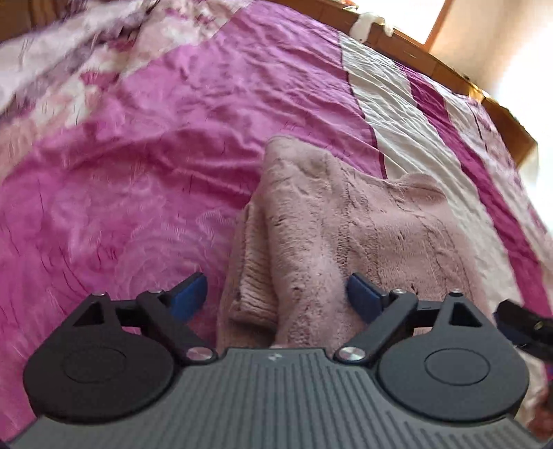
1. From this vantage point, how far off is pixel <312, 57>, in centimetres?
66.1
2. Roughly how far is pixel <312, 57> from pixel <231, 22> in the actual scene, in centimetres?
32.9
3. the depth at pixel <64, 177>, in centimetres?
18.2
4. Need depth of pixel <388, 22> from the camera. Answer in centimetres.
152.9
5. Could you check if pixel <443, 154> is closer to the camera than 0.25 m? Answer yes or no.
No
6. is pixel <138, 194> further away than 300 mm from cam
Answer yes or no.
No
